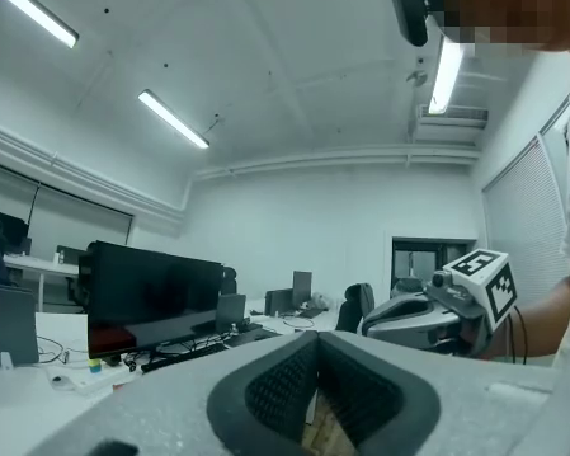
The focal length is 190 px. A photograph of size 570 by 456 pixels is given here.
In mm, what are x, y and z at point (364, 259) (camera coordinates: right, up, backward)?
(1058, -421, -2375)

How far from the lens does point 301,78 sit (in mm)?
2097

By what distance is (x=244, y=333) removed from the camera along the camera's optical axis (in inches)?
46.21

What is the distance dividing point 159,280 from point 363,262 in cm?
229.8

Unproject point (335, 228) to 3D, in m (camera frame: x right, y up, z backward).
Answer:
(0.724, 0.004, -2.678)

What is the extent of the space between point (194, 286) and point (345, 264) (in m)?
2.062

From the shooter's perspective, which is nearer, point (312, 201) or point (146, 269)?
point (146, 269)

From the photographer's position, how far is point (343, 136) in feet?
9.644

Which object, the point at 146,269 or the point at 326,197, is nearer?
the point at 146,269

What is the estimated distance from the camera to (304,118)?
104.72 inches

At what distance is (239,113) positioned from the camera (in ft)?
9.244

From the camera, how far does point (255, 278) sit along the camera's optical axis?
3021mm

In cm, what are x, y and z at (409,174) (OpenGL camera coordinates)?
(180.3, 82.4, -242.3)

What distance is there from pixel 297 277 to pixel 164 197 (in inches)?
129.79

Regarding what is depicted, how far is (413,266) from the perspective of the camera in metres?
2.344

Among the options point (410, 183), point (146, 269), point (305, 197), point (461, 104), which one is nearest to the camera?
point (146, 269)

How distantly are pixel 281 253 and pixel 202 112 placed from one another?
2.598 meters

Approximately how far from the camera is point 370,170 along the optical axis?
2700mm

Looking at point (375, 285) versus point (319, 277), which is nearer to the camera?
point (375, 285)

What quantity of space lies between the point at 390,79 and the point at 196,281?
280.4 centimetres

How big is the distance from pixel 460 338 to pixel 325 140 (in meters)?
3.451

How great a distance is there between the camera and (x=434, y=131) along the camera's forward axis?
1867 millimetres

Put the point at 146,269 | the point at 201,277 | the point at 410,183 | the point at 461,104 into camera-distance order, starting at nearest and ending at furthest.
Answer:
the point at 146,269 < the point at 201,277 < the point at 461,104 < the point at 410,183
